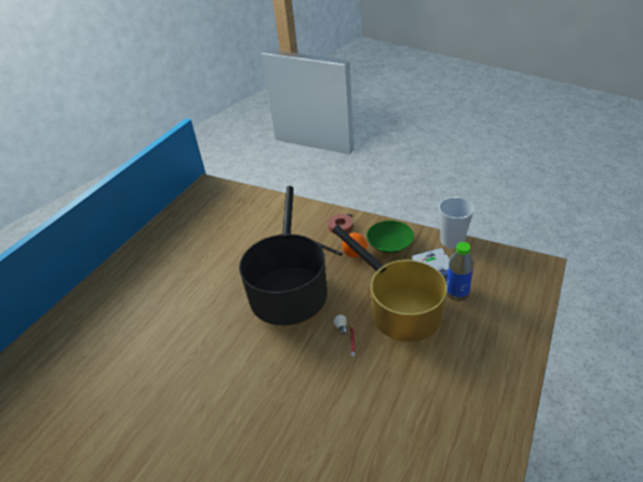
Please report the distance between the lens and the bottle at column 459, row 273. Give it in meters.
Approximately 1.16 meters.
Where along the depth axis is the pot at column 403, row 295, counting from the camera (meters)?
Approximately 1.25 meters.
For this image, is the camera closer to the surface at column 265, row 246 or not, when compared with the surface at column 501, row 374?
No.
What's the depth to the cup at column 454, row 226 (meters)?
Approximately 1.30 meters.
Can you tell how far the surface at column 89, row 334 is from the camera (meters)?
Approximately 1.25 meters.
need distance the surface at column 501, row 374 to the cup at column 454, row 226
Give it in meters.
Approximately 0.40 meters.
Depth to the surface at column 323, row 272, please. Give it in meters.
Approximately 1.20 meters.
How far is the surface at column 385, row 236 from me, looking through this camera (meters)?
Approximately 1.42 meters.
